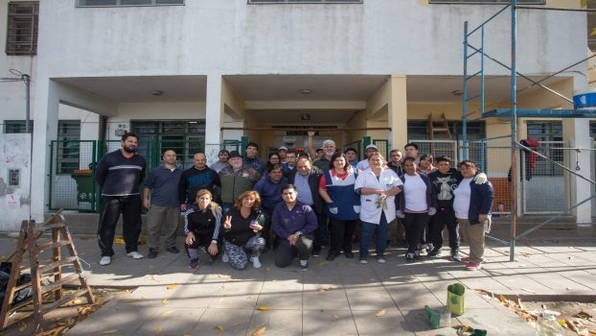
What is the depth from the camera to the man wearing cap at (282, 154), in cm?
631.6
